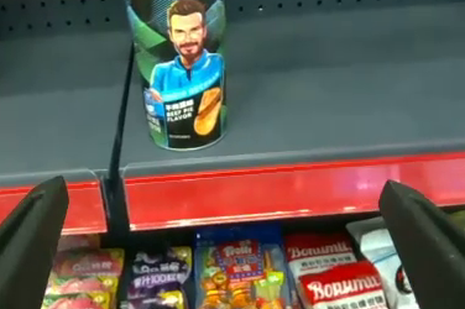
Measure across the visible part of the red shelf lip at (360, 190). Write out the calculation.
True size ≈ 4.0 cm
Edges: (358, 159), (362, 212)
Size in pixels = √((362 − 358)² + (212 − 159)²) = 53 px
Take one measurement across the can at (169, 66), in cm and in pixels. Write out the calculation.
True size ≈ 5.9 cm
Edges: (137, 66), (224, 66)
Size in pixels = 224 − 137 = 87 px
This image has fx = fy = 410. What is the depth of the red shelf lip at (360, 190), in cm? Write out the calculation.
Depth = focal length × true size / size in pixels = 410 × 4.0 / 53 = 30.9 cm
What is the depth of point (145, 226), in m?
0.303
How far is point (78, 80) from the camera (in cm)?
41.3
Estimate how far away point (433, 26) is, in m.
0.456
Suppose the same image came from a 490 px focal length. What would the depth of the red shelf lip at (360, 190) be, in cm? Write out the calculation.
Depth = focal length × true size / size in pixels = 490 × 4.0 / 53 = 37.0 cm
